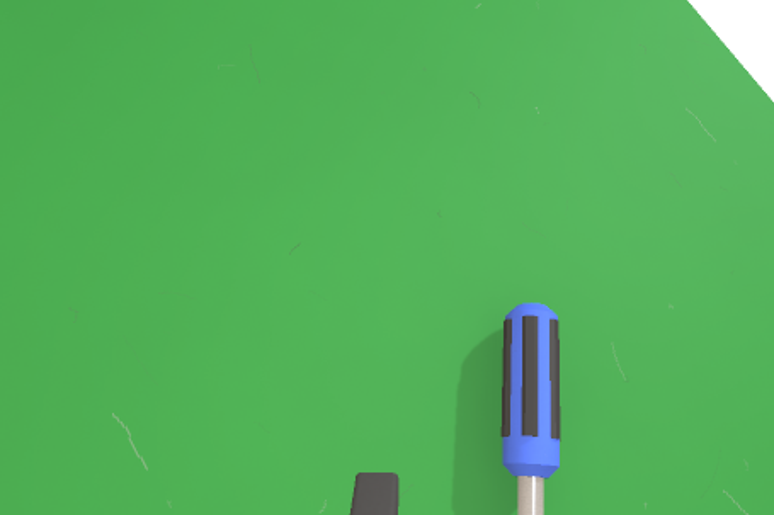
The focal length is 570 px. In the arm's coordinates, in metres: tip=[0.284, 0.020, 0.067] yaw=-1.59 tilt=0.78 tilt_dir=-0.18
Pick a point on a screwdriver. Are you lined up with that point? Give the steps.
Screwdriver: at (531, 432)
Where the gripper would land, going straight down: (533, 491)
Offset right in the picture ≈ -0.001 m
Offset up in the picture ≈ 0.015 m
Picture right, in the arm's axes = (cos(yaw), sin(yaw)) = (cos(-1.59), sin(-1.59)) = (-0.019, -1.000)
Picture up, in the arm's axes = (-sin(yaw), cos(yaw)) = (1.000, -0.019)
Move = offset right × picture right + offset up × picture up = -0.001 × (-0.019, -1.000) + 0.015 × (1.000, -0.019) = (0.015, 0.001) m
New position = tip + move = (0.284, 0.020) + (0.015, 0.001) = (0.299, 0.021) m
Length of the move = √(0.015² + 0.001²) = 0.015 m
Lined up (within 0.02 m)? 0.015 < 0.02, so yes
